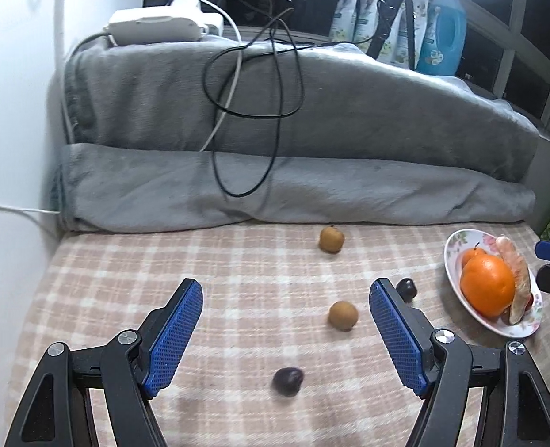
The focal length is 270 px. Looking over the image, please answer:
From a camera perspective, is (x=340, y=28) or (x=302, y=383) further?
(x=340, y=28)

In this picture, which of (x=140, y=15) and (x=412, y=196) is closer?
(x=140, y=15)

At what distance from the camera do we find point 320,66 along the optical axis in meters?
0.267

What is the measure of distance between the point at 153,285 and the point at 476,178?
19.40 inches

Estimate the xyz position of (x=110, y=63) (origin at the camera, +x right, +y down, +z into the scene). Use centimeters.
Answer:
(-19.1, -17.8, 22.9)

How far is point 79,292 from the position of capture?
0.220m

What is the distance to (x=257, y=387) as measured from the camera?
0.187 m

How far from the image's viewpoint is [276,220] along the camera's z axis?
0.330 metres

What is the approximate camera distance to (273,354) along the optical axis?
212mm

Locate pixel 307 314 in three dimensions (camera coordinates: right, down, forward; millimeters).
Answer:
(30, 86, 245)

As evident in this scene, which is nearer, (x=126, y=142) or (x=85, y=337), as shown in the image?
(x=85, y=337)

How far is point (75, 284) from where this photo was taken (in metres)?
0.225

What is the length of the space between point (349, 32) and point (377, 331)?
0.684 meters

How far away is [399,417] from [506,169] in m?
0.495

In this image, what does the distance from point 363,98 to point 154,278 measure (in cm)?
31.2

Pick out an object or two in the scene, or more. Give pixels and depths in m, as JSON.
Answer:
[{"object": "small brown fruit", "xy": [342, 315], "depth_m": 0.225}, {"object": "grey blanket", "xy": [335, 119], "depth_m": 0.312}, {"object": "dark fruit", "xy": [288, 380], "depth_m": 0.182}, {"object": "checked desk", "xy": [124, 270], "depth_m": 0.253}]

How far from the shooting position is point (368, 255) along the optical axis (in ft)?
1.020

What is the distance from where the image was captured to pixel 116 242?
0.912ft
